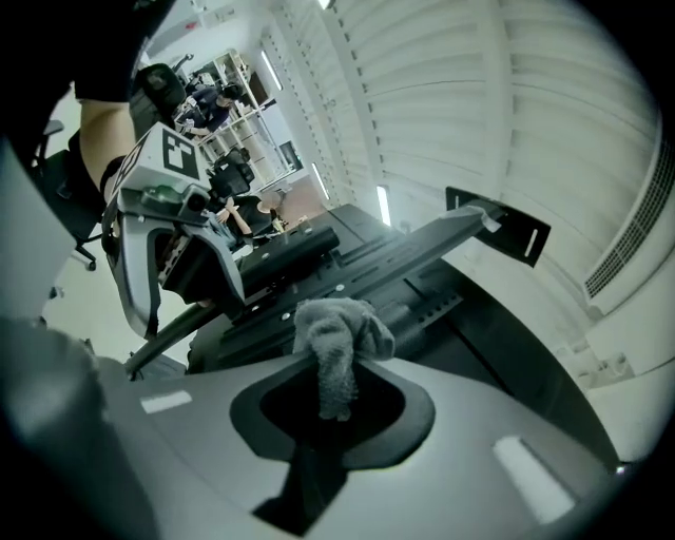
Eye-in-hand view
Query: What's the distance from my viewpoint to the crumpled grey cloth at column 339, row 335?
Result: 9.4 cm.
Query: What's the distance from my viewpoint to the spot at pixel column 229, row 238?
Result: 161.5 cm.
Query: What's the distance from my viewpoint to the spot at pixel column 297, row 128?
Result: 371.3 cm.
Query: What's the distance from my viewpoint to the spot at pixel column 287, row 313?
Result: 22.5 cm.
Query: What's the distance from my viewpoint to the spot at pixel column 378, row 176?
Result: 232.8 cm.
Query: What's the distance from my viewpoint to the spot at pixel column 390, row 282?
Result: 20.3 cm.
